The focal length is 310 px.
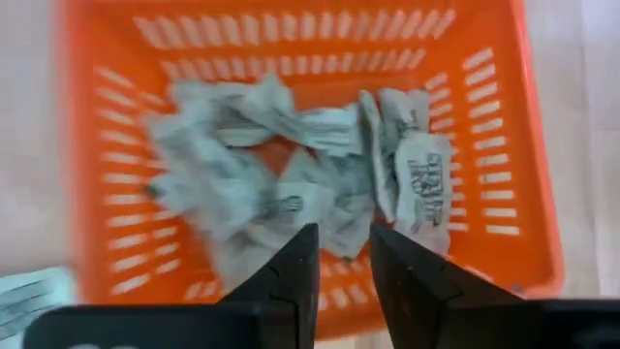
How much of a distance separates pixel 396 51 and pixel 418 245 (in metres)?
0.090

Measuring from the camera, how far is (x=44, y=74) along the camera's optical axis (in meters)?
0.141

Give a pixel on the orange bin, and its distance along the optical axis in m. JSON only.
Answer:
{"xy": [97, 107], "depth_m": 0.096}

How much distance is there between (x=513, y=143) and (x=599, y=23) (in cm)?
14.1

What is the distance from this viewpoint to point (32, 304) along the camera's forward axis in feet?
0.420

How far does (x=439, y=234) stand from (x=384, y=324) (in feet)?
0.192

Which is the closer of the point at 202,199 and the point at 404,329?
the point at 404,329

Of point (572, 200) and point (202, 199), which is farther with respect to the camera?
point (572, 200)

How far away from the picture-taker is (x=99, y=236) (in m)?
0.091

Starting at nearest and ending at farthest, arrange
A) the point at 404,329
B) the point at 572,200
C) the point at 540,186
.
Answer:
the point at 404,329
the point at 540,186
the point at 572,200

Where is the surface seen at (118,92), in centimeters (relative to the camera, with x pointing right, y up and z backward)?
(-6.7, 2.9, -10.7)

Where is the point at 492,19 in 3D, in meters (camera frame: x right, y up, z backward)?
(0.068, 0.060, -0.118)

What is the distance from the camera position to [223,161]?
0.390 ft

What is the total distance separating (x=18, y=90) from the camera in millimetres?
139

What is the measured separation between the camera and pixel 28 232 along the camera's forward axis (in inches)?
5.33

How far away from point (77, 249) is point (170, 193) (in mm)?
38

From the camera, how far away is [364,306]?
10.7cm

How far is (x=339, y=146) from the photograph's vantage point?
14.5cm
